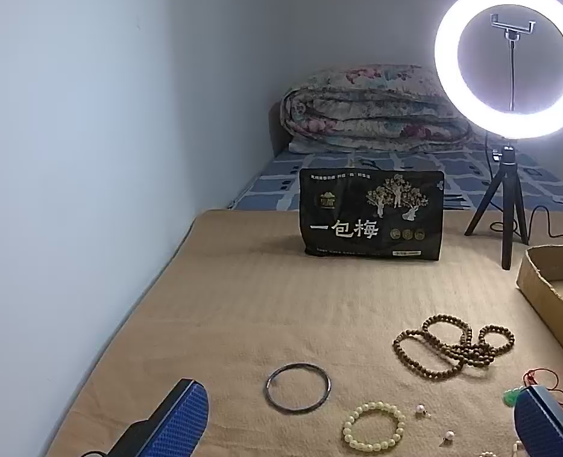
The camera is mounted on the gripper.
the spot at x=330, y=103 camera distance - 1.280 meters
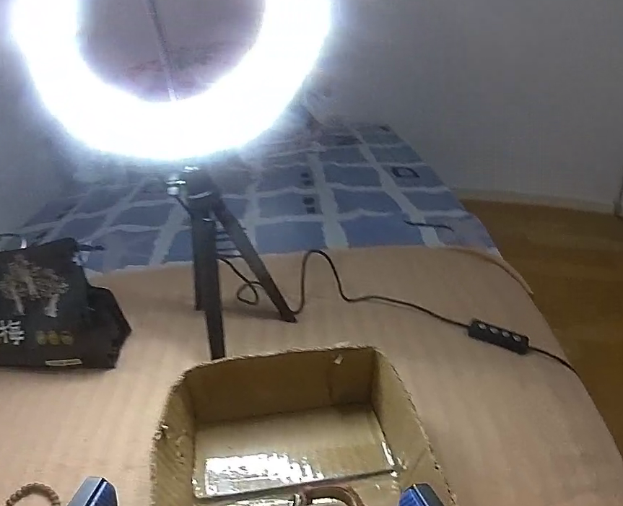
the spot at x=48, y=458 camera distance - 0.316 meters
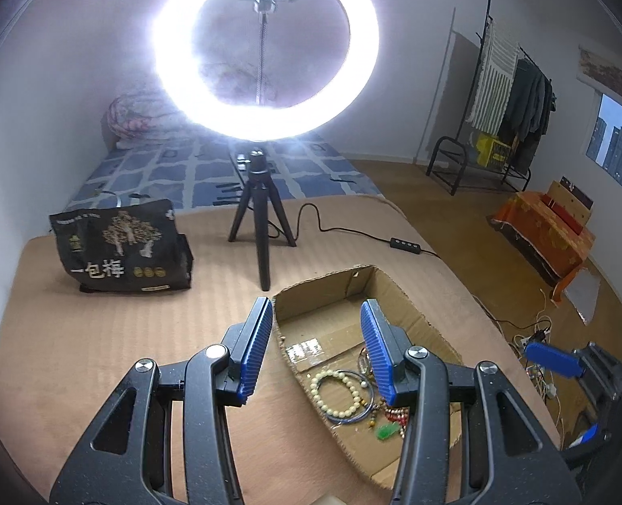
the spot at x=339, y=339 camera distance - 0.321 meters
